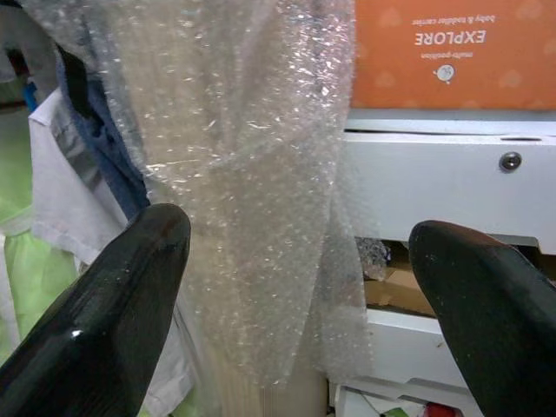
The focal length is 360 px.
- So how far away from us is the spot at pixel (111, 102) in this picture in cm?
- 19.5 cm
- So how far away from us is the spot at pixel (467, 155) in this picture in cm?
- 39.3 cm
- So how far away from us is the spot at pixel (230, 377) in this picture in cm?
- 33.5 cm
- So how far away from us is the spot at pixel (540, 151) in this picture in cm?
- 37.0 cm
- So how far away from us is the spot at pixel (362, 227) in this picture in cm?
- 47.4 cm
- So how far away from us is the spot at pixel (520, 182) in this picture in cm?
- 39.2 cm
